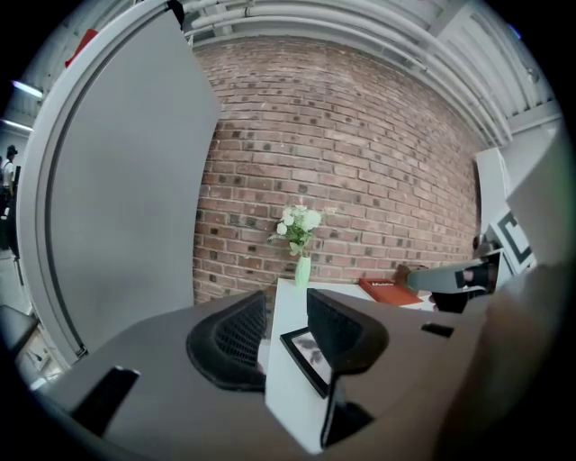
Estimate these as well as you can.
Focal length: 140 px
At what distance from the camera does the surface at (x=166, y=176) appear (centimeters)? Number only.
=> 30.5
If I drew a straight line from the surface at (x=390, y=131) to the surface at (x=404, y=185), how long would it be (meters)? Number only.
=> 0.321
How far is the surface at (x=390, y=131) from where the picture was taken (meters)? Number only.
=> 0.548
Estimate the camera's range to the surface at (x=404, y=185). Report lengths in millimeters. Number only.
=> 562
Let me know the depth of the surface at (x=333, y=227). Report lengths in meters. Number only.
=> 0.568
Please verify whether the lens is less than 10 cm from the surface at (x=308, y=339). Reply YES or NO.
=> NO
